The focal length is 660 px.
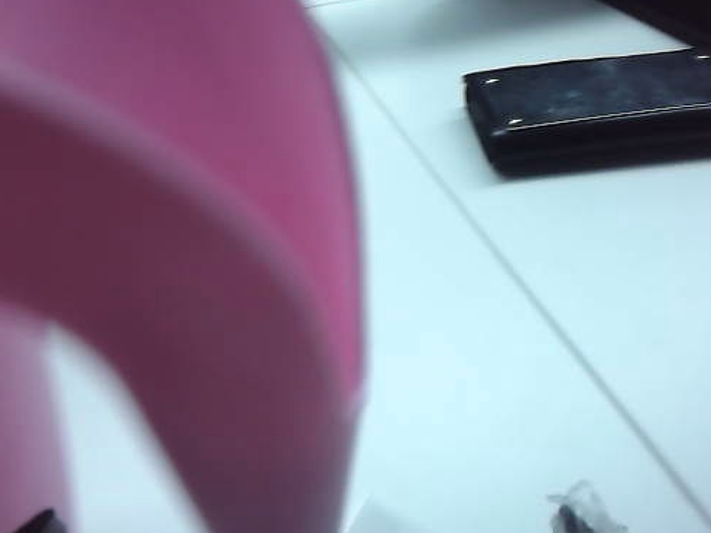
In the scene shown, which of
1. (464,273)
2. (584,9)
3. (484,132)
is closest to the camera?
(464,273)

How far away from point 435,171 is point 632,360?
15.9cm

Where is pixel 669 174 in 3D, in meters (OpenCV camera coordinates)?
(0.179, -0.053, 0.372)

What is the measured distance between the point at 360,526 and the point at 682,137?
0.292 m

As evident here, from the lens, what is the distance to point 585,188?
365 mm

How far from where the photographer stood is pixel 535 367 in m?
0.276

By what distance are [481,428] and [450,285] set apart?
0.079 meters

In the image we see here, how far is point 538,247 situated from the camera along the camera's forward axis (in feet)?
1.084

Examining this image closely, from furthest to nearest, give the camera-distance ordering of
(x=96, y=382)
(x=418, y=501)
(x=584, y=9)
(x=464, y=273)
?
(x=584, y=9), (x=464, y=273), (x=96, y=382), (x=418, y=501)

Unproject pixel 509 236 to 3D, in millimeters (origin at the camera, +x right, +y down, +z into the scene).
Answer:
(80, -16, 338)

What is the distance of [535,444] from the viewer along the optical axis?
250mm

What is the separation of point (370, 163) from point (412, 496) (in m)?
0.211

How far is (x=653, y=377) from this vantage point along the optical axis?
270mm

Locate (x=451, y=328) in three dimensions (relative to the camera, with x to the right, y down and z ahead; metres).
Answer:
(0.043, 0.028, 0.294)

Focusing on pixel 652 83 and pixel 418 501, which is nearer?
pixel 418 501

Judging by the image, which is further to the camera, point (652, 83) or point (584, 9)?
point (584, 9)

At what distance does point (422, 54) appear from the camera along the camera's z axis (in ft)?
1.616

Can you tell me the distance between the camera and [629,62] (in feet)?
1.346

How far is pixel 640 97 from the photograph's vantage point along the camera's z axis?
0.381 metres

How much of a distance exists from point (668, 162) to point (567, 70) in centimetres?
8.4

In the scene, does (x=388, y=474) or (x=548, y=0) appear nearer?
(x=388, y=474)

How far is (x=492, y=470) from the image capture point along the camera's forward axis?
9.56 inches

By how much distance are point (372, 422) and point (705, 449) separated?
4.96 inches
